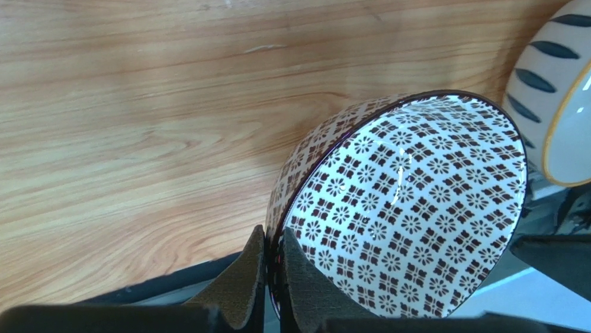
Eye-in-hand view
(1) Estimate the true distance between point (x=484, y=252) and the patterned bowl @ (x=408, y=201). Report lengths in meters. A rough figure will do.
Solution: 0.04 m.
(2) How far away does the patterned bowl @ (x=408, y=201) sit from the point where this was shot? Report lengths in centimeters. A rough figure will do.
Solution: 18 cm.
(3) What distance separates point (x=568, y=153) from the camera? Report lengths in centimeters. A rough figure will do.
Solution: 23 cm.
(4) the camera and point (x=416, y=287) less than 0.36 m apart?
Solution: Yes.
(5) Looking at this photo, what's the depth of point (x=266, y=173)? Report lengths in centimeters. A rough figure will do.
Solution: 20 cm.
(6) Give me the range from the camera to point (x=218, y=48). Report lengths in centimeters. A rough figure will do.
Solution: 16 cm.
